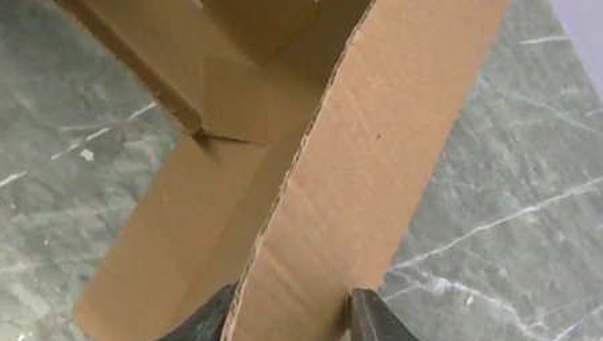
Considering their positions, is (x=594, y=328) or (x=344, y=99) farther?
(x=594, y=328)

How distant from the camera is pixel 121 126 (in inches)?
15.49

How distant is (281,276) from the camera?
0.12m

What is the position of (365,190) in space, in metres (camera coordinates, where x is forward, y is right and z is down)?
(0.133, 0.015, 0.005)

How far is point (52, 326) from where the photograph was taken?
353 millimetres

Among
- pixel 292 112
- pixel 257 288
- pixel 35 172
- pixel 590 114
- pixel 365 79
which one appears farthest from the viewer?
pixel 590 114

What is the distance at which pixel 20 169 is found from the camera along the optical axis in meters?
0.36

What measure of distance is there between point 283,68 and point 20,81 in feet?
0.56

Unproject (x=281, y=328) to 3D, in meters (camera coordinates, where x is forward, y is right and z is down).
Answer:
(0.117, -0.004, 0.032)

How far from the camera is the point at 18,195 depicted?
361 millimetres

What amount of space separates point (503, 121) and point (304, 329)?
45.2 cm

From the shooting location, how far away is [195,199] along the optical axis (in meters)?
0.40

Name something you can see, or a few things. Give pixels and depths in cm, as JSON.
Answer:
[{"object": "paper box", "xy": [373, 133], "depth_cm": 13.5}]

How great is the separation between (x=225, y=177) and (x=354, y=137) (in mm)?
291

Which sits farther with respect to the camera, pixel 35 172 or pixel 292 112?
pixel 292 112

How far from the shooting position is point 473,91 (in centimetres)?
52.0

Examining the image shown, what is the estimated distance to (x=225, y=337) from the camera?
111 millimetres
